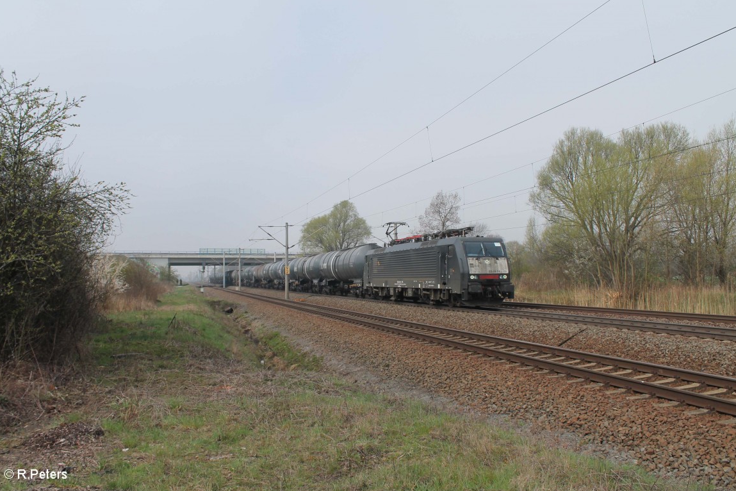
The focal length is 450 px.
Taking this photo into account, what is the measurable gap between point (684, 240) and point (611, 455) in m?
20.9

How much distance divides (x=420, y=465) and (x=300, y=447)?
1296mm

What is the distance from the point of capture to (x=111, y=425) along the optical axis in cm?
531

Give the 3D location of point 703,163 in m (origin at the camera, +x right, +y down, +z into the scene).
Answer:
(15.80, -3.87, 21.22)

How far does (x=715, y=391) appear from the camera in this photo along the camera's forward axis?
6.37m

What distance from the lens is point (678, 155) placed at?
71.8ft

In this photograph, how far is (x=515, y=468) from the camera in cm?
406

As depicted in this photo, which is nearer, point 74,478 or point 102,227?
point 74,478

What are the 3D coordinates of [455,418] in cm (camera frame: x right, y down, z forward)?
(116, 228, 600)

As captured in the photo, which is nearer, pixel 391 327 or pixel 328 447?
pixel 328 447

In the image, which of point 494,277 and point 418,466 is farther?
point 494,277

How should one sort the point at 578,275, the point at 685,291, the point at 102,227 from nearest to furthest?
the point at 102,227 → the point at 685,291 → the point at 578,275

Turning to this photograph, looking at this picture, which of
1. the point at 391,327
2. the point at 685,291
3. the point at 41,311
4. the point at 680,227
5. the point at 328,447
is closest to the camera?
the point at 328,447

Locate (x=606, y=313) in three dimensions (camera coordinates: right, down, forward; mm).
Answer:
(8332, 2387, 15811)

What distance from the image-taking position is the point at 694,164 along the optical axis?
21379mm

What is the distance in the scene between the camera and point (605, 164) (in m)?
23.4

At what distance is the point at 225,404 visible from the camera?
637cm

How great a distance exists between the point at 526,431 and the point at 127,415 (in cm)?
505

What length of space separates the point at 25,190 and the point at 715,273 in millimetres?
25461

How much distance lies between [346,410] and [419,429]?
113 centimetres

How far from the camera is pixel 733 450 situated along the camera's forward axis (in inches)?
181

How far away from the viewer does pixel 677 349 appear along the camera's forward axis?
9.04m

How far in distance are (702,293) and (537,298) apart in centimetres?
985
